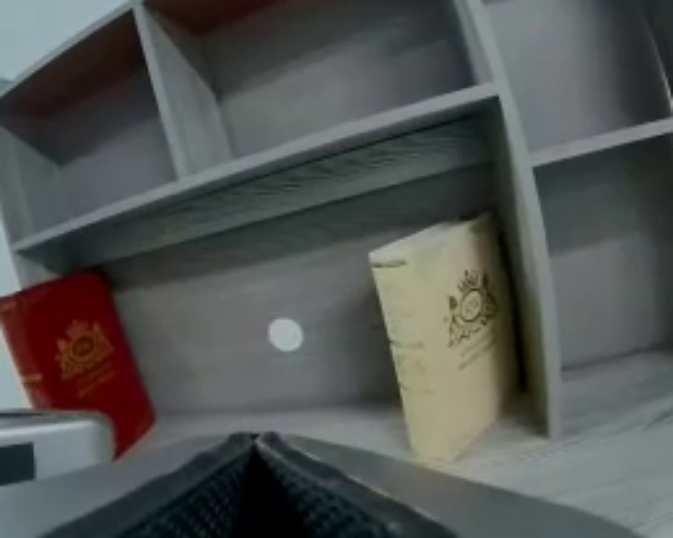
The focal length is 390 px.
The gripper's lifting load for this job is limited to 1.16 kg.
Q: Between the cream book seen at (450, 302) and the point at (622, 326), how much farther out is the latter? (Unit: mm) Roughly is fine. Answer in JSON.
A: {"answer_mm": 78}
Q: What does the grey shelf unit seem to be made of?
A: Wood or wood-effect board
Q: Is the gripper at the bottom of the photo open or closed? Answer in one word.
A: Closed
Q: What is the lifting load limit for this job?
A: 1.16 kg
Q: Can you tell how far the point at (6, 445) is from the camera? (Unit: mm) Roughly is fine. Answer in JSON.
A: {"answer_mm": 91}
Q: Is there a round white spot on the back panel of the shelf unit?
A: Yes, there is
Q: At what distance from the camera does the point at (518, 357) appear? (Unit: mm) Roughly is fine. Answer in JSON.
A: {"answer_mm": 449}
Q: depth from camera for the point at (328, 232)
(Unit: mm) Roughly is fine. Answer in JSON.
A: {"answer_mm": 488}
